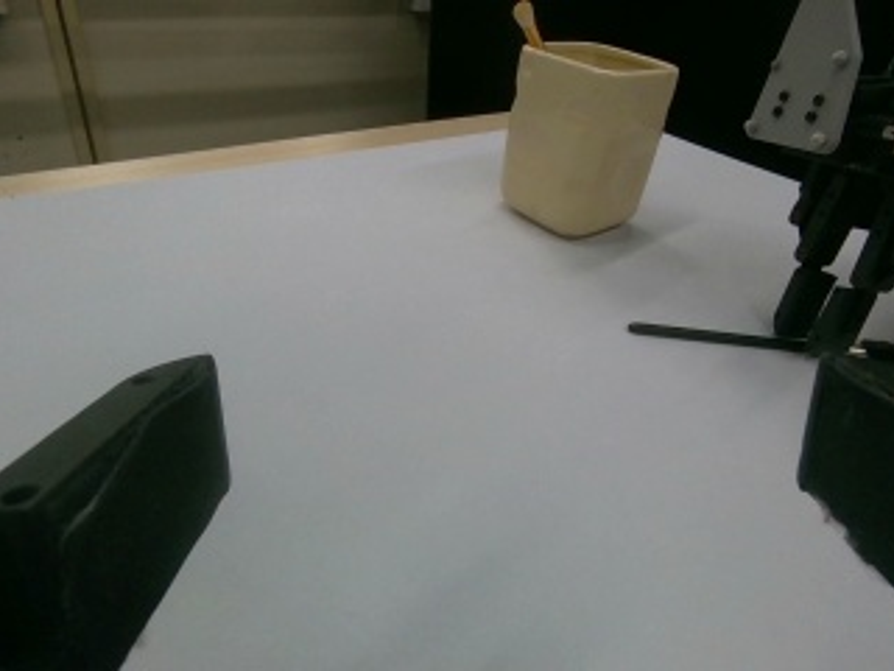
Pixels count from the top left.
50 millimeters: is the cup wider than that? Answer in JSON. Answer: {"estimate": true}
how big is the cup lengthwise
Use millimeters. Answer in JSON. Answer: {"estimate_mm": 140}
